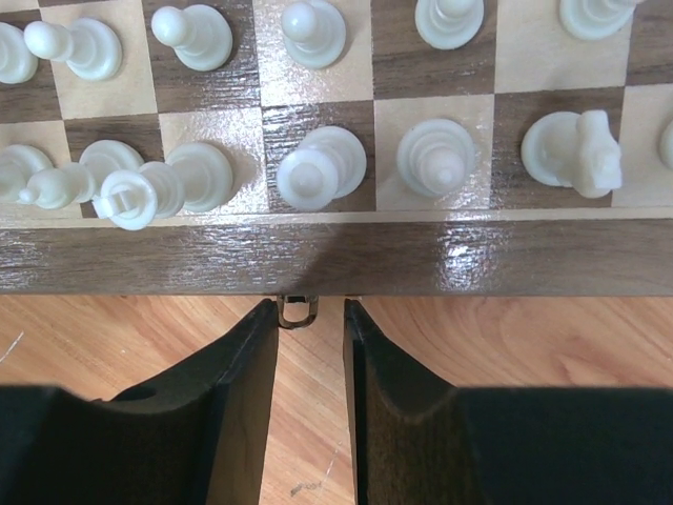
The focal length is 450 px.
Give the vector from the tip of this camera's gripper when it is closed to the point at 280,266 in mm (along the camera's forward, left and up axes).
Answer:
(-15, 8, 14)

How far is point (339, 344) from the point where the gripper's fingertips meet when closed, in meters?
0.026

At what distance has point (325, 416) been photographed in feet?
0.578

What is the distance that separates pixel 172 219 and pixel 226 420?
0.078 metres

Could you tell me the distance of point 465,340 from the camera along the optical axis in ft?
0.526

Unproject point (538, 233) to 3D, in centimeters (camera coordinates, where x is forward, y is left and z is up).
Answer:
(12.1, -5.4, 0.5)

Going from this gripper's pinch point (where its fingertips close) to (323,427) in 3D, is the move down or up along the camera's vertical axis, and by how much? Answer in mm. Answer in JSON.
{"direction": "down", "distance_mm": 50}

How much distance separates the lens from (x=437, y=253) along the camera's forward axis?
0.416ft

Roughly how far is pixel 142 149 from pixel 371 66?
0.069 m

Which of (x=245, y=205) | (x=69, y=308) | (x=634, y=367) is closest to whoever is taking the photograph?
(x=245, y=205)

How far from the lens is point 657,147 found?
0.111 meters

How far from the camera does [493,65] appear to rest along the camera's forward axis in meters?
0.111

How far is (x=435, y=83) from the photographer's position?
11.4cm

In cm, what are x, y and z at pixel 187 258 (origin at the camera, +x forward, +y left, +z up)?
(13.8, 4.6, -0.2)

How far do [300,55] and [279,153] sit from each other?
0.026m

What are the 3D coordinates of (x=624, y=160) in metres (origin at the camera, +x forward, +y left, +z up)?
(0.113, -0.072, 0.023)

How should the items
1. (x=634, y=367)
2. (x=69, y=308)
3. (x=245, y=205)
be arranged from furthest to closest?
1. (x=69, y=308)
2. (x=634, y=367)
3. (x=245, y=205)

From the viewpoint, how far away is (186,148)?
0.121 metres

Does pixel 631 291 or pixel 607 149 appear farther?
pixel 631 291

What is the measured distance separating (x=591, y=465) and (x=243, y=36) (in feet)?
0.388

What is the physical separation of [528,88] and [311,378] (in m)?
0.121

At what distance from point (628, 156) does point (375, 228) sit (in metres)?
0.065

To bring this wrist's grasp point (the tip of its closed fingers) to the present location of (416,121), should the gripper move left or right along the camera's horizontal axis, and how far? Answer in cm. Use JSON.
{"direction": "right", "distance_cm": 2.9}

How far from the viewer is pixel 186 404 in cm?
6.3

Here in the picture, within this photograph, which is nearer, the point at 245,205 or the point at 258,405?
the point at 258,405

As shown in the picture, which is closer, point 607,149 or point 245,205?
point 607,149

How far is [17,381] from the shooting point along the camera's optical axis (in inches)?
7.57
